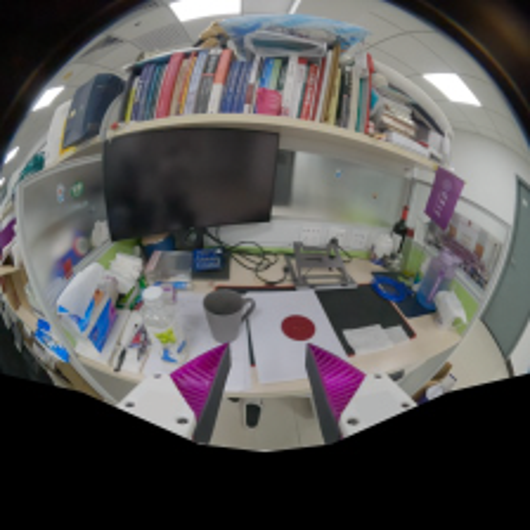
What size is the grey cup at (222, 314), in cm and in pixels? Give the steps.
True size: about 10.4 cm
Edges: (212, 332), (236, 291)
Apparent size = sqrt((236 - 212)^2 + (332 - 291)^2) = 48 px
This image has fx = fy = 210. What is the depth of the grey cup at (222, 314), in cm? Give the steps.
Depth = focal length * true size / apparent size = 210 * 10.4 / 48 = 45.5 cm
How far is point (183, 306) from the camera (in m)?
0.535
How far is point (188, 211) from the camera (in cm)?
59.6
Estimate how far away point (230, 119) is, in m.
0.398
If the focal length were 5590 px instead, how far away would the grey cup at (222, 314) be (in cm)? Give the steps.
Depth = focal length * true size / apparent size = 5590 * 10.4 / 48 = 1211.2 cm
